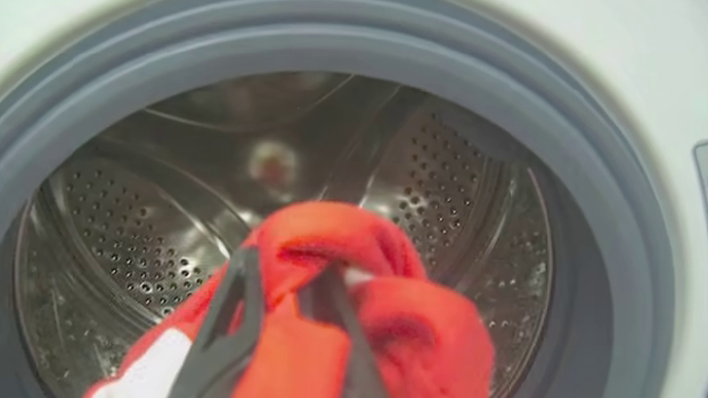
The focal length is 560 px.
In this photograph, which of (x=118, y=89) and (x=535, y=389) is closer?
(x=118, y=89)

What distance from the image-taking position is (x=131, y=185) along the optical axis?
614 mm

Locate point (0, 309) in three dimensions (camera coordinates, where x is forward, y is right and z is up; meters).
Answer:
(0.242, -0.165, -0.051)

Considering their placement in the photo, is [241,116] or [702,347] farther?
[241,116]

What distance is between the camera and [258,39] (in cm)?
19.7

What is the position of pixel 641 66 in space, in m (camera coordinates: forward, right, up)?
(0.222, 0.105, 0.049)

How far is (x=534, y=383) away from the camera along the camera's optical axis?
33.1 centimetres

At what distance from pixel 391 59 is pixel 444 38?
0.78 inches

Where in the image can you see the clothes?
(428, 349)

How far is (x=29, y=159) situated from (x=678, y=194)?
0.840 feet

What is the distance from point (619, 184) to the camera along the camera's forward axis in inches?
9.29

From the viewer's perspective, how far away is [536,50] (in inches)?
8.50

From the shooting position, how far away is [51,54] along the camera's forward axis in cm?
19.0

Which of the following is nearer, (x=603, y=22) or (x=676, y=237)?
(x=603, y=22)

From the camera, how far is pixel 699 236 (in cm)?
25.0

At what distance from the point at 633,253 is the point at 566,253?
4.2 cm

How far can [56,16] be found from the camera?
0.611 ft

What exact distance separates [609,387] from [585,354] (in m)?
0.020
